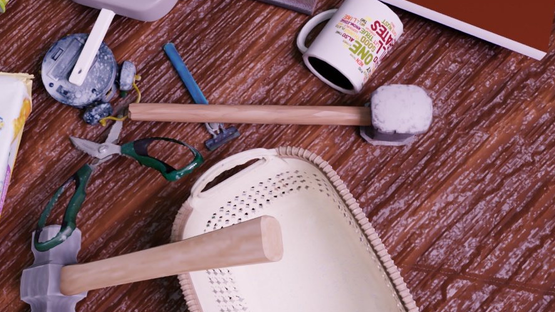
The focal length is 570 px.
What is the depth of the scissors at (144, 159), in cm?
61.7
